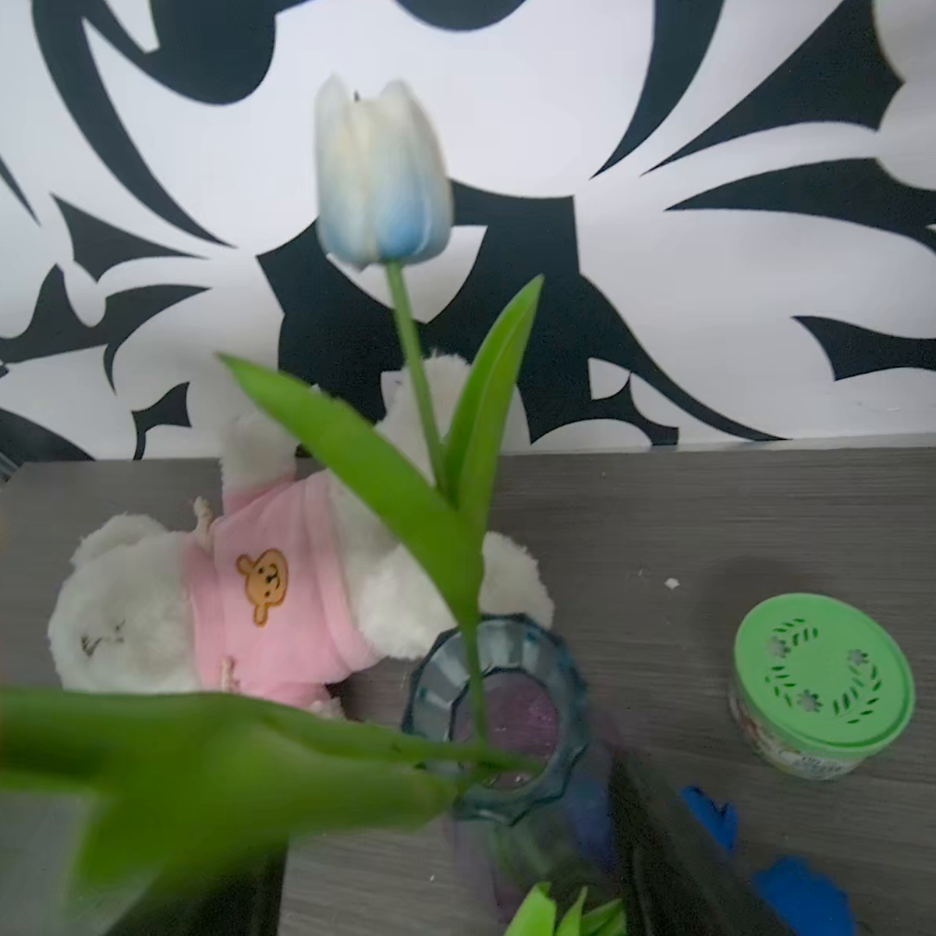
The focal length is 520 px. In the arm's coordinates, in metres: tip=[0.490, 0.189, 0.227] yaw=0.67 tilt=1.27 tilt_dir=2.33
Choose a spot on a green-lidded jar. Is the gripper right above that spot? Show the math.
Green-lidded jar: at (820, 687)
Going straight down, the gripper lands at: (572, 898)
Error right in the picture: about 0.114 m
Error up in the picture: about 0.070 m
Picture right, in the arm's axes = (cos(yaw), sin(yaw)) = (cos(0.67), sin(0.67)) = (0.784, 0.621)
Picture up, in the arm's axes = (-sin(yaw), cos(yaw)) = (-0.621, 0.784)
Move = error right * picture right + error up * picture up = 0.114 * (0.784, 0.621) + 0.070 * (-0.621, 0.784) = (0.046, 0.126) m
Goal = tip + move = (0.490, 0.189) + (0.046, 0.126) = (0.536, 0.315) m
Length of the move = sqrt(0.046^2 + 0.126^2) = 0.134 m
Lined up (within 0.02 m)? 0.134 >= 0.02, so no
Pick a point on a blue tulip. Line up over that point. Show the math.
Blue tulip: at (384, 180)
Going straight down, the gripper lands at: (572, 898)
Error right in the picture: about -0.006 m
Error up in the picture: about 0.105 m
Picture right, in the arm's axes = (cos(yaw), sin(yaw)) = (cos(0.67), sin(0.67)) = (0.784, 0.621)
Picture up, in the arm's axes = (-sin(yaw), cos(yaw)) = (-0.621, 0.784)
Move = error right * picture right + error up * picture up = -0.006 * (0.784, 0.621) + 0.105 * (-0.621, 0.784) = (-0.070, 0.079) m
Goal = tip + move = (0.490, 0.189) + (-0.070, 0.079) = (0.420, 0.268) m
Length of the move = sqrt((-0.070)^2 + 0.079^2) = 0.106 m
Lined up before moving (within 0.02 m)? 0.106 >= 0.02, so no
